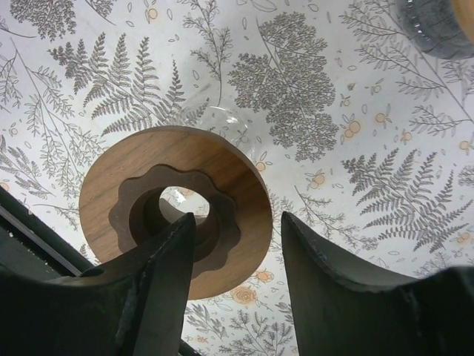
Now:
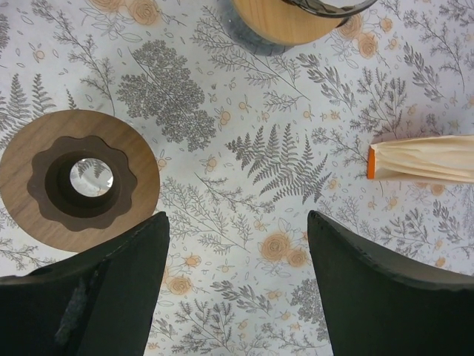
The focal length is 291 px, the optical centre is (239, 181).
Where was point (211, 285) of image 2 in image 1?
[276, 304]
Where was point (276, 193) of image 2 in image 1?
[385, 231]
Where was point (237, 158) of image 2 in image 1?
[351, 180]
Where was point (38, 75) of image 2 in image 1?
[146, 38]
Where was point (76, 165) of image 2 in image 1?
hidden
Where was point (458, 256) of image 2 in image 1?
out of view
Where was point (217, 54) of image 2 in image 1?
[369, 43]
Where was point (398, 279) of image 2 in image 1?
on the gripper
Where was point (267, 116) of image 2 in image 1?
[409, 138]
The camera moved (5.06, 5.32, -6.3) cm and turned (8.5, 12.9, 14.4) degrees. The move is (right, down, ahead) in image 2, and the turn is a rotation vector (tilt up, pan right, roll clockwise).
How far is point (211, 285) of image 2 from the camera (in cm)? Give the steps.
Same point in image 1: (276, 304)
Lens distortion: small
Without the rotation = (276, 304) rotated by (-8.5, -12.9, -14.4) degrees = (248, 350)
Parallax in y = 350 − 285 = 65 px
Pixels from centre = 350 − 181 = 169 px
Depth = (focal length × move down − pixels from centre × move ahead) / parallax = (291 × 5.32 − 169 × (-6.3)) / 65 = (1548.12 − (-1064.7)) / 65 = 2612.82 / 65 = 40.2 cm
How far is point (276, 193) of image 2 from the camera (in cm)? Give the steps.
Same point in image 1: (385, 231)
Lens distortion: small
Without the rotation = (385, 231) rotated by (-8.5, -12.9, -14.4) degrees = (326, 242)
Parallax in x = 326 − 276 = 50 px
Pixels from centre = 326 − 239 = 87 px
Depth = (focal length × move right − pixels from centre × move ahead) / parallax = (291 × 5.06 − 87 × (-6.3)) / 50 = (1472.46 − (-548.1)) / 50 = 2020.56 / 50 = 40.4 cm
